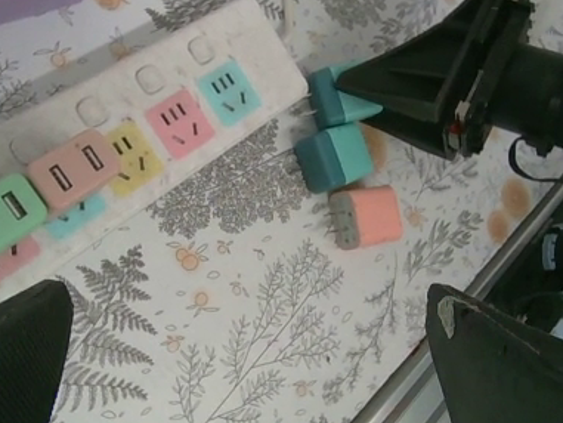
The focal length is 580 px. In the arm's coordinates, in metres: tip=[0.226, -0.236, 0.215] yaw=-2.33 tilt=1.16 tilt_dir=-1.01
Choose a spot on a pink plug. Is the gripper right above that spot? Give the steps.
Pink plug: pixel (367, 213)
Spot straight below the gripper: (72, 326)
Gap right in the picture ≈ 0.194 m
Gap up in the picture ≈ 0.082 m
Picture right, in the arm's axes = (cos(yaw), sin(yaw)) = (cos(-2.33), sin(-2.33)) = (-0.688, -0.725)
Picture up, in the arm's axes = (-sin(yaw), cos(yaw)) = (0.725, -0.688)
Move = gap right × picture right + gap up × picture up = 0.194 × (-0.688, -0.725) + 0.082 × (0.725, -0.688) = (-0.074, -0.197) m
New position = tip + move = (0.226, -0.236) + (-0.074, -0.197) = (0.152, -0.433) m
Distance to move = √((-0.074)² + (-0.197)²) = 0.210 m
Lined up (within 0.02 m)? 0.210 ≥ 0.02, so no
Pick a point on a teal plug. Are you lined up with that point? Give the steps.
Teal plug: pixel (333, 157)
Spot straight below the gripper: (72, 326)
Gap right in the picture ≈ 0.164 m
Gap up in the picture ≈ 0.119 m
Picture right, in the arm's axes = (cos(yaw), sin(yaw)) = (cos(-2.33), sin(-2.33)) = (-0.688, -0.725)
Picture up, in the arm's axes = (-sin(yaw), cos(yaw)) = (0.725, -0.688)
Move = gap right × picture right + gap up × picture up = 0.164 × (-0.688, -0.725) + 0.119 × (0.725, -0.688) = (-0.027, -0.201) m
New position = tip + move = (0.226, -0.236) + (-0.027, -0.201) = (0.199, -0.437) m
Distance to move = √((-0.027)² + (-0.201)²) = 0.203 m
Lined up (within 0.02 m)? 0.203 ≥ 0.02, so no
